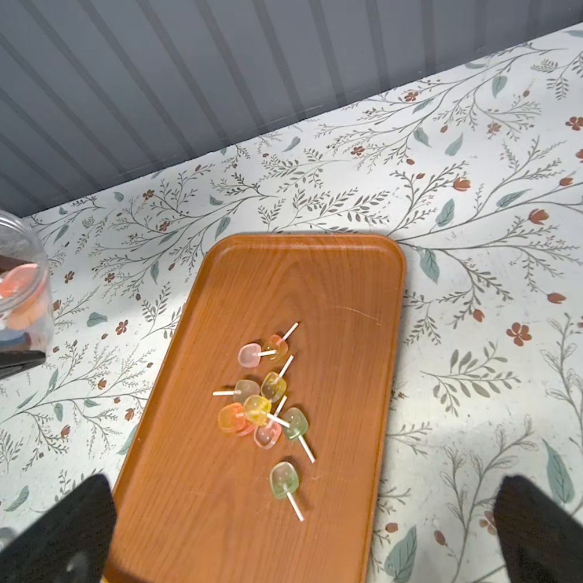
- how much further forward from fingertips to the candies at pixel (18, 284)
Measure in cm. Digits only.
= 10.7
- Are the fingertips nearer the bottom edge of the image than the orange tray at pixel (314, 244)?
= yes
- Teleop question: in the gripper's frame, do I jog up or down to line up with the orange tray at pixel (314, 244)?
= down
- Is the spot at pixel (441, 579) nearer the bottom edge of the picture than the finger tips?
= yes
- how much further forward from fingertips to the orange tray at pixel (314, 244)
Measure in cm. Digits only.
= 31.0
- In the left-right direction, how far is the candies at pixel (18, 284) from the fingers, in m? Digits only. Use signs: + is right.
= -0.146
